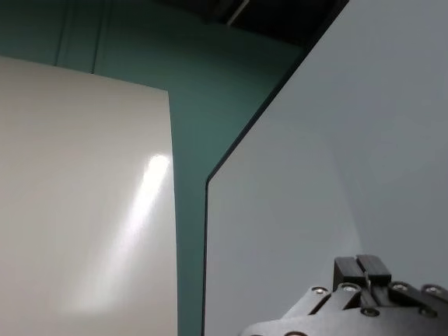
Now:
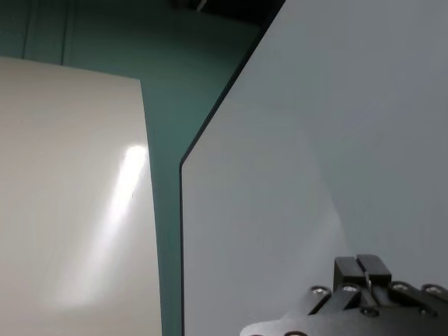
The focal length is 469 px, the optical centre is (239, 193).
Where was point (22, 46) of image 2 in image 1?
[55, 54]
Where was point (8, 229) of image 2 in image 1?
[33, 234]
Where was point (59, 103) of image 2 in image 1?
[88, 112]
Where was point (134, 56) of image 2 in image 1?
[163, 68]
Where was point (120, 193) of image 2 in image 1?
[143, 203]
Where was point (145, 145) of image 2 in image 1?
[169, 157]
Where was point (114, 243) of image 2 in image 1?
[135, 253]
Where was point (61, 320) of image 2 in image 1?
[79, 327]
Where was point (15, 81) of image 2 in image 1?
[47, 88]
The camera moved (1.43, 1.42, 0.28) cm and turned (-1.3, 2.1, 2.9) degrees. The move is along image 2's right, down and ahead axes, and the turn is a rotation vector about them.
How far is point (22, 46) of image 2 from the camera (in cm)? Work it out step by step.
Same point in image 1: (55, 54)
Lens distortion: small
Without the rotation = (55, 54) rotated by (1.3, -2.1, -2.9) degrees = (26, 50)
Parallax in x = 26 − 22 = 4 px, too small to triangulate
Depth by eye ≈ 169.1 cm
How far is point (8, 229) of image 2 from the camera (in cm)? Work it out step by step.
Same point in image 1: (33, 234)
Lens distortion: small
Without the rotation = (33, 234) rotated by (1.3, -2.1, -2.9) degrees = (15, 235)
Parallax in x = 15 − 8 = 7 px, too small to triangulate
Depth by eye ≈ 122.1 cm
